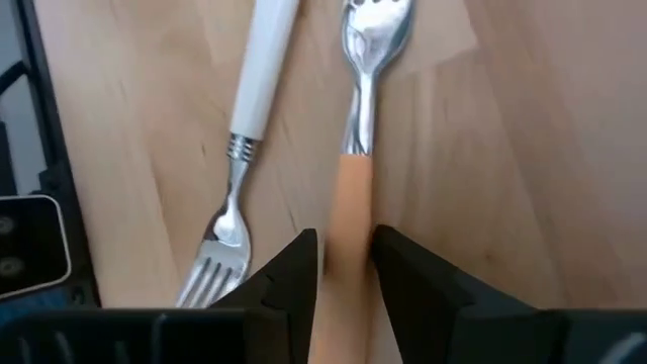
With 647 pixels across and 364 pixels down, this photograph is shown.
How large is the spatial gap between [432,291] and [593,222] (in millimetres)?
41

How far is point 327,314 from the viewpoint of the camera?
9.2cm

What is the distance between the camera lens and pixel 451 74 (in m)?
0.080

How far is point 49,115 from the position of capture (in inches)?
5.28

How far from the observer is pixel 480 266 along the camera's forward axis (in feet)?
0.264

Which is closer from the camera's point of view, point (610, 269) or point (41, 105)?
point (610, 269)

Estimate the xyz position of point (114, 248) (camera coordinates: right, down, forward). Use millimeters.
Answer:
(-79, 25, 124)

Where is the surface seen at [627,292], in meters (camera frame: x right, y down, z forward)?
(0.066, 0.024, 0.071)

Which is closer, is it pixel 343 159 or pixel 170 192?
pixel 343 159

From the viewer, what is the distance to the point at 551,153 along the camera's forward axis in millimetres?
74

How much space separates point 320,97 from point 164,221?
70 millimetres

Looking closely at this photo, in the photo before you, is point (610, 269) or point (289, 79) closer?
point (610, 269)

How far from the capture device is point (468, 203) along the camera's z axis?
81mm

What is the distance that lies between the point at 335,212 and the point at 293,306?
0.034 meters

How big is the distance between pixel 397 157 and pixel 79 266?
0.440 ft

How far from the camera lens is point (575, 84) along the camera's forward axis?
7.2 cm

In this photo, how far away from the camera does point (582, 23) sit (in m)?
0.071
